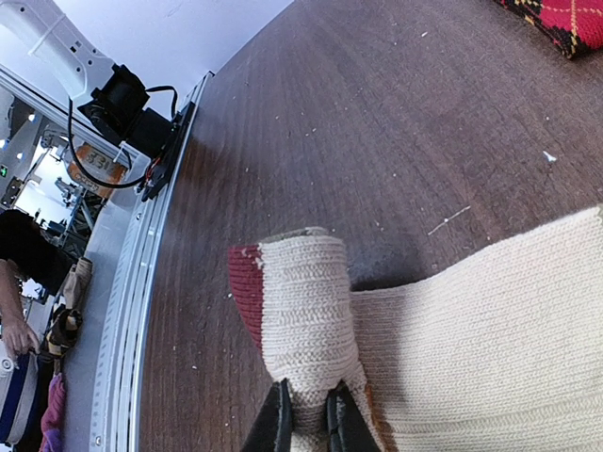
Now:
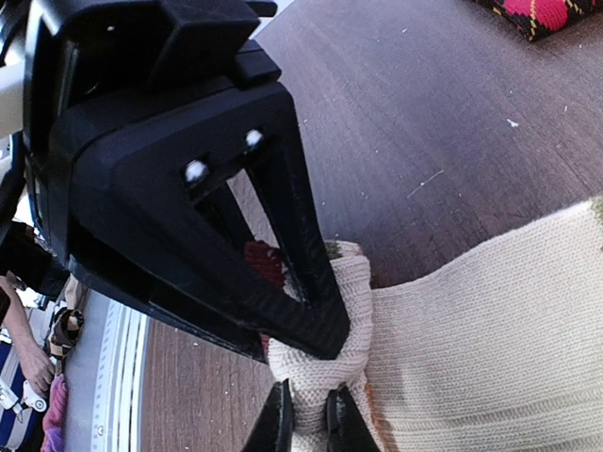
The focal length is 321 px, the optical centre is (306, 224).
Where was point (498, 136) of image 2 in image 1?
[533, 170]
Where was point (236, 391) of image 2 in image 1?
[236, 424]
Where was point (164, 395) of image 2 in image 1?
[162, 415]
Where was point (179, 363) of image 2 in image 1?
[177, 385]
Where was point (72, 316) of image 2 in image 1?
[70, 316]
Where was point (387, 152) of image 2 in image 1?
[406, 177]
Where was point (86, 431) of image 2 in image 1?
[84, 436]
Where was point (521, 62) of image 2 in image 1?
[558, 83]
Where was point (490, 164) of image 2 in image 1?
[523, 204]
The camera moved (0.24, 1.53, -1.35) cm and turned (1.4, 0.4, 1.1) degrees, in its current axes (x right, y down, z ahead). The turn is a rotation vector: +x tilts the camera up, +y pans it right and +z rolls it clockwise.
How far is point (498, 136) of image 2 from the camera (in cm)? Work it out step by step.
Same point in image 1: (533, 170)
Lens distortion: too large to triangulate
Estimated depth ≈ 9.8 cm
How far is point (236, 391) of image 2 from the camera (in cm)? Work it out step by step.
Same point in image 1: (236, 424)
Lens distortion: too large to triangulate
Estimated depth ≈ 13.2 cm
